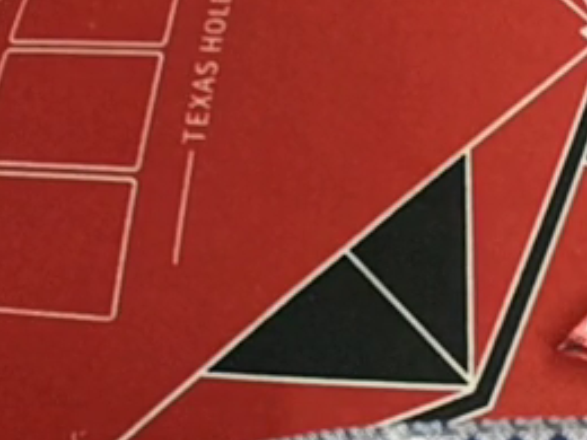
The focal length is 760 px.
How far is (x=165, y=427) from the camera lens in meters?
0.156

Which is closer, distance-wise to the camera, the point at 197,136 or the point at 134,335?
the point at 134,335

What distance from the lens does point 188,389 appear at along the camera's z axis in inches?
6.29

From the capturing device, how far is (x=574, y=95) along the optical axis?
18.9 cm

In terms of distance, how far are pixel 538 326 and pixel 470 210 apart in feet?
0.104

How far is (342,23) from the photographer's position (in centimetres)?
19.9

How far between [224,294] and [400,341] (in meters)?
0.040

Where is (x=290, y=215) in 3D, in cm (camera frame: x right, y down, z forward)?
(-0.1, -0.1, 17.6)

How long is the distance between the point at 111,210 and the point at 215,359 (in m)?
0.044

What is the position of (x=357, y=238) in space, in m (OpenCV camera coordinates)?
(0.015, 0.004, 0.173)

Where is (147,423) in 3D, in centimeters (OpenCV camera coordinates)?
(-3.2, 4.3, 15.7)

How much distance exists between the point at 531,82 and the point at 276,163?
0.232ft

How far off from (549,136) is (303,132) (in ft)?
0.204

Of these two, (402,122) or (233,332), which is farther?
(402,122)

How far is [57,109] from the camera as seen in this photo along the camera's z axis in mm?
189

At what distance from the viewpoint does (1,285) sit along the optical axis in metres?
0.170

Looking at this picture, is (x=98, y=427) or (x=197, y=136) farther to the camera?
(x=197, y=136)

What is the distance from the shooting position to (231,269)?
0.560ft

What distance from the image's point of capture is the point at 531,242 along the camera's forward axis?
172 mm

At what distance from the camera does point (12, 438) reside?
15.6 centimetres
